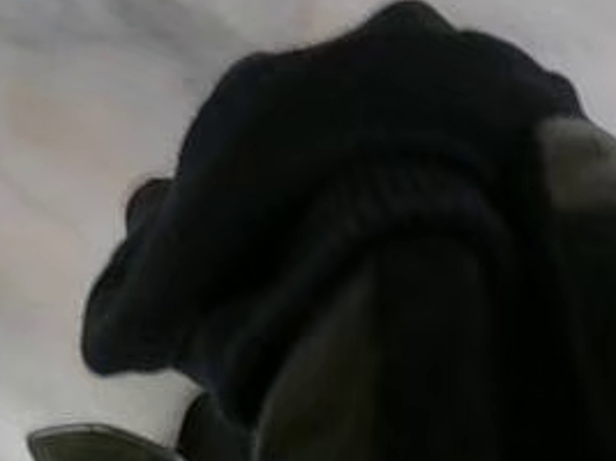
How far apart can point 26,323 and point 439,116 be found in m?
0.540

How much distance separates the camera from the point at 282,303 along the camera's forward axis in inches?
3.16

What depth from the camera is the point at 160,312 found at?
9.7cm

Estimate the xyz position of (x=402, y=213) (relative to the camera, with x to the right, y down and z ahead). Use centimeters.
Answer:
(0.8, -0.2, 7.4)

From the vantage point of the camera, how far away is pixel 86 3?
568mm

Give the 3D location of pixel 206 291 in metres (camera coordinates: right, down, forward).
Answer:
(-0.010, 0.006, 0.093)

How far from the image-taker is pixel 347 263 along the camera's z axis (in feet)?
0.249

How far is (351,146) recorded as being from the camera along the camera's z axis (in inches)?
3.25

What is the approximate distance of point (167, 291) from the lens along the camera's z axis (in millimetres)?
95

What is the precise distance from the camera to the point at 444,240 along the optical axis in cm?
7.3

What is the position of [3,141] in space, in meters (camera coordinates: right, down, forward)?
(-0.188, -0.056, 0.575)

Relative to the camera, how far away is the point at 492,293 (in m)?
0.071

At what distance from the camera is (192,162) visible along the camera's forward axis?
0.316ft
